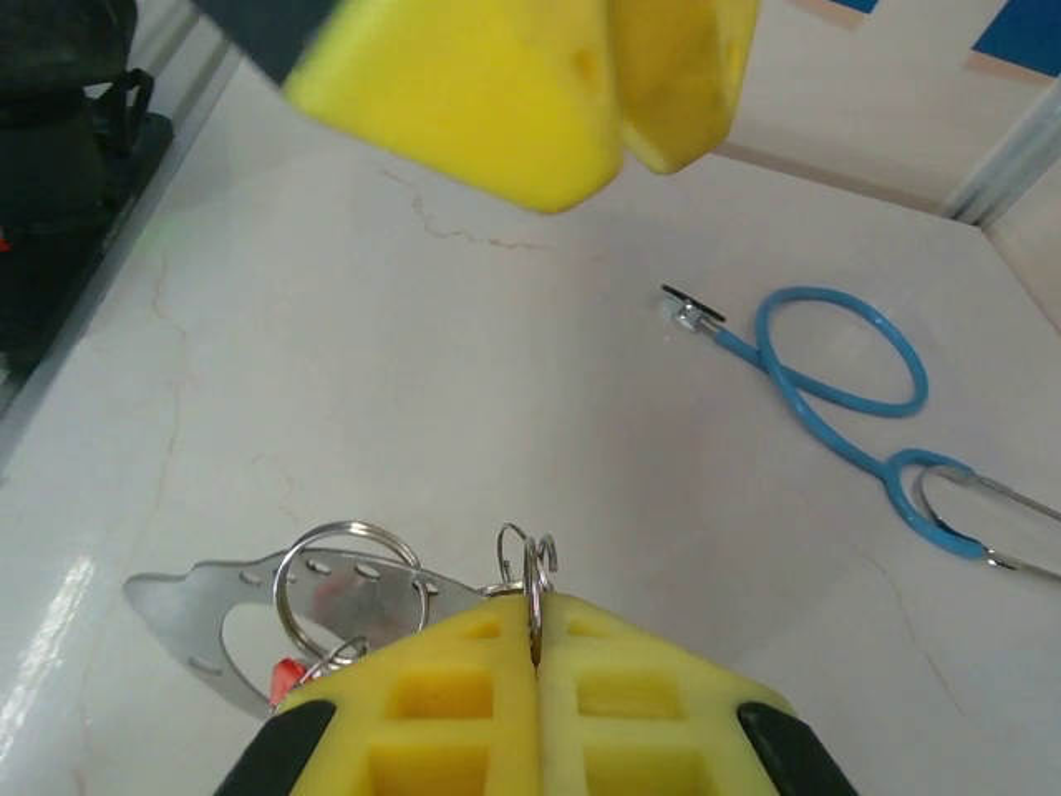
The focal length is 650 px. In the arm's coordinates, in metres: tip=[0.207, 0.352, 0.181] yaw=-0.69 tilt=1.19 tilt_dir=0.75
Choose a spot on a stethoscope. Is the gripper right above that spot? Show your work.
Stethoscope: at (693, 315)
Spot straight below the gripper: below the image
Offset right in the image ≈ 0.154 m
Offset up in the image ≈ 0.274 m
Image right, in the arm's axes = (cos(yaw), sin(yaw)) = (cos(-0.69), sin(-0.69)) = (0.771, -0.637)
Image up, in the arm's axes = (-sin(yaw), cos(yaw)) = (0.637, 0.771)
Move = offset right · image right + offset up · image up = 0.154 · (0.771, -0.637) + 0.274 · (0.637, 0.771) = (0.293, 0.113) m
Goal = tip + move = (0.207, 0.352) + (0.293, 0.113) = (0.500, 0.465) m
Distance to move = √(0.293² + 0.113²) = 0.314 m
Lined up (within 0.02 m)? 0.314 ≥ 0.02, so no
